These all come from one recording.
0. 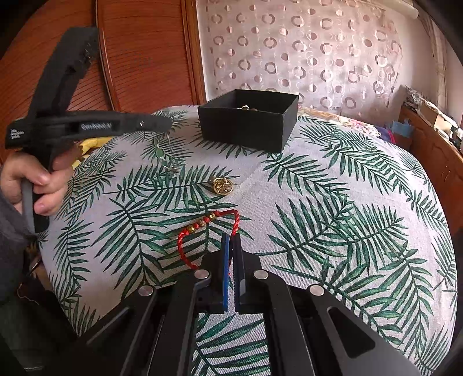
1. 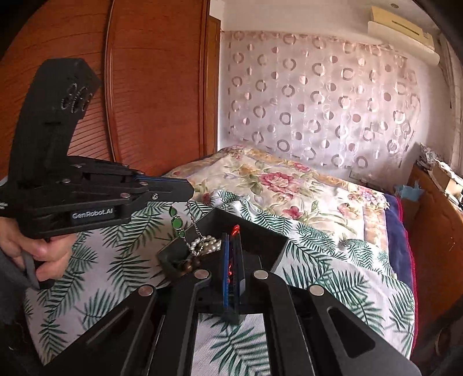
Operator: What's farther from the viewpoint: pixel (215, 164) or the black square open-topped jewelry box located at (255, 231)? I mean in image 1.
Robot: pixel (215, 164)
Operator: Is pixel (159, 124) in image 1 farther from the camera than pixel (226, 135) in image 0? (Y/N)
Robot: Y
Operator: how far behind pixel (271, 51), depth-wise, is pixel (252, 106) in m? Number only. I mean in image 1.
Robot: 0.463
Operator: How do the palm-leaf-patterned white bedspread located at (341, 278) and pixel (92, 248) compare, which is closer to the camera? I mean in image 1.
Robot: palm-leaf-patterned white bedspread located at (341, 278)
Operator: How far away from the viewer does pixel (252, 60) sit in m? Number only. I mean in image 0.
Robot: 1.622
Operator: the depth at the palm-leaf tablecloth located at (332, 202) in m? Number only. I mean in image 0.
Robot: 0.162
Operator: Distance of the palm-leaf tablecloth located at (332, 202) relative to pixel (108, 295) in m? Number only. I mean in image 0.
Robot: 0.229
